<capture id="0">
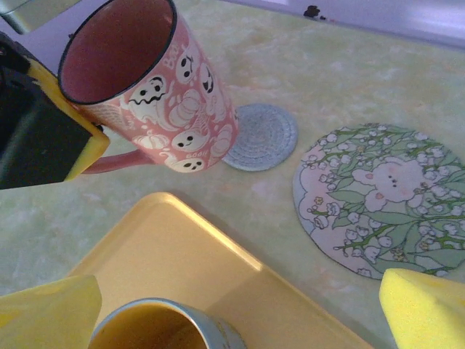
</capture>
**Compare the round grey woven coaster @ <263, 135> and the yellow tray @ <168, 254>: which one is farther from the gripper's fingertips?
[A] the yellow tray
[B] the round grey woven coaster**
B

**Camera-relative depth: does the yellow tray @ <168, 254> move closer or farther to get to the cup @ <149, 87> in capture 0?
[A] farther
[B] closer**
B

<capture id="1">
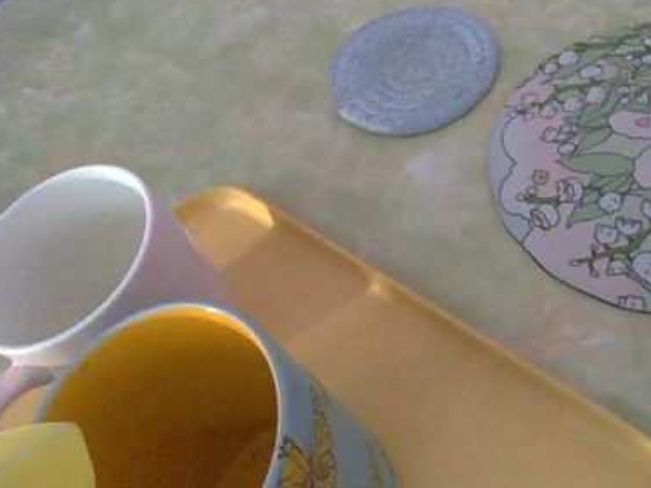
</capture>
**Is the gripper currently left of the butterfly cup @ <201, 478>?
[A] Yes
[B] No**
B

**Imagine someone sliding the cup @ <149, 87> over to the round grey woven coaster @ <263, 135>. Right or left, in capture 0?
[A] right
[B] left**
A

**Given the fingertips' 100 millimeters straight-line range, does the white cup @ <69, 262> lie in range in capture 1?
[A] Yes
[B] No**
B

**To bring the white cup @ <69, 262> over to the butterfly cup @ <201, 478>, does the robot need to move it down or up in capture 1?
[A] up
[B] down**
B

